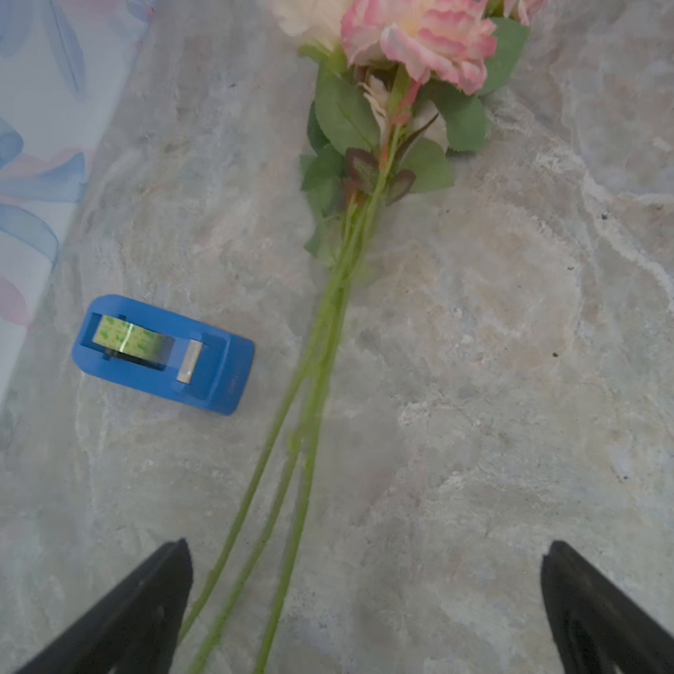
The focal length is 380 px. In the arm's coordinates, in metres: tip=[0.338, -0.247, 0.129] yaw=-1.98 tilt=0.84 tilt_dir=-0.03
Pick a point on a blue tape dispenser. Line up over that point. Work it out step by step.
Blue tape dispenser: pixel (142, 347)
Where the gripper would land: (450, 508)
Error right in the image ~ -0.184 m
Error up in the image ~ 0.089 m
Image right, in the arm's axes = (cos(yaw), sin(yaw)) = (cos(-1.98), sin(-1.98)) = (-0.398, -0.917)
Image up, in the arm's axes = (-sin(yaw), cos(yaw)) = (0.917, -0.398)
Move = error right * image right + error up * image up = -0.184 * (-0.398, -0.917) + 0.089 * (0.917, -0.398) = (0.155, 0.133) m
Target = tip + move = (0.338, -0.247) + (0.155, 0.133) = (0.493, -0.114) m
Length of the move = sqrt(0.155**2 + 0.133**2) = 0.204 m
Already lined up (within 0.02 m)? 0.204 >= 0.02, so no
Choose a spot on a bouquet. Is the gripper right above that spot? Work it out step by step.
Bouquet: pixel (412, 59)
Where the gripper would land: (450, 508)
Error right in the image ~ 0.010 m (measured parallel to the ground, though from here the point appears left of the landing spot)
Error up in the image ~ 0.191 m
Image right, in the arm's axes = (cos(yaw), sin(yaw)) = (cos(-1.98), sin(-1.98)) = (-0.398, -0.917)
Image up, in the arm's axes = (-sin(yaw), cos(yaw)) = (0.917, -0.398)
Move = error right * image right + error up * image up = 0.010 * (-0.398, -0.917) + 0.191 * (0.917, -0.398) = (0.171, -0.085) m
Target = tip + move = (0.338, -0.247) + (0.171, -0.085) = (0.509, -0.332) m
Length of the move = sqrt(0.171**2 + (-0.085)**2) = 0.191 m
Lined up (within 0.02 m)? 0.191 >= 0.02, so no
